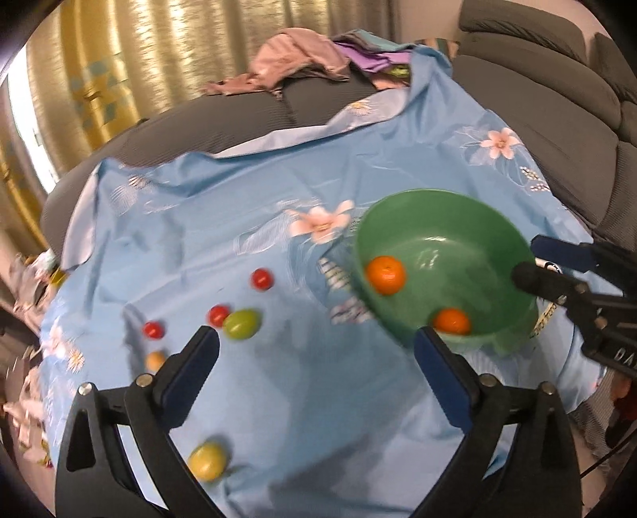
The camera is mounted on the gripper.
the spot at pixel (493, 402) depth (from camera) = 51 mm
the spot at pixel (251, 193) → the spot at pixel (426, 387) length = 433 mm
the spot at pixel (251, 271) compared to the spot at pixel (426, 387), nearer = the spot at pixel (426, 387)
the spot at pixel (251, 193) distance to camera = 455 mm
